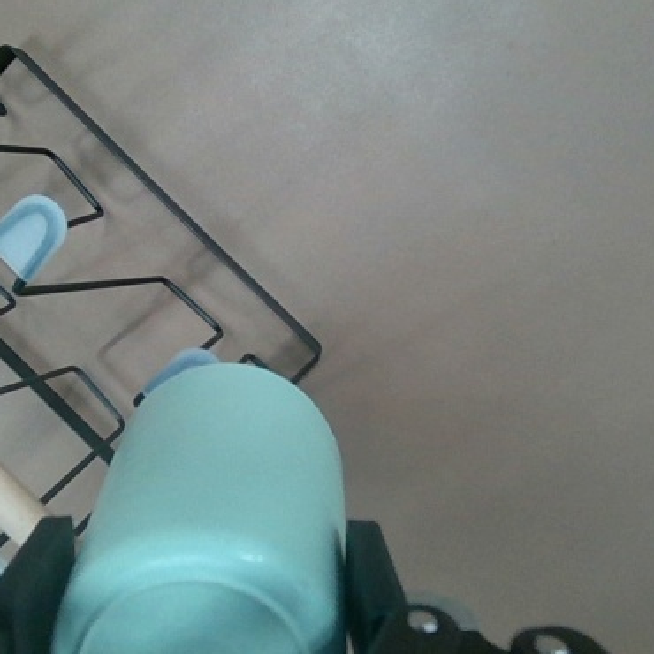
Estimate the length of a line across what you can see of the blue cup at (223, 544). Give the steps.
Physical size ~ 5.1 cm
Endpoints: (83, 544), (343, 544)
Size in the image = 343 - 83 = 260 px
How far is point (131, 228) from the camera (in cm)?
36.3
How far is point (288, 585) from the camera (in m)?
0.12
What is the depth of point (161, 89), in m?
0.35
